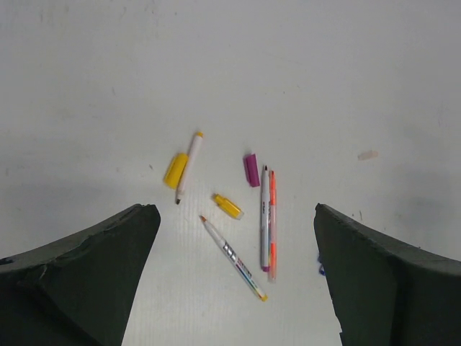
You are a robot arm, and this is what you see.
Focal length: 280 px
If you index the photo as a matrix with rows counted from the top, does the yellow-tipped pen at [189, 164] sit in a later row than the orange pen at [273, 223]? No.
Suppose a hand presses on the camera-view left side of the big yellow cap at [175, 170] and shoves it sideways; will the big yellow cap at [175, 170] go toward the gripper or away from the gripper? Toward the gripper.
Suppose the orange pen at [273, 223] and the yellow-tipped pen at [189, 164] swapped spots. In the image, which side of the orange pen at [273, 223] would the yellow-tipped pen at [189, 164] then be on: right or left? Right.
Numbering the items starting from the image's left edge, which gets number 1, the orange pen at [273, 223] or the big yellow cap at [175, 170]? The big yellow cap.
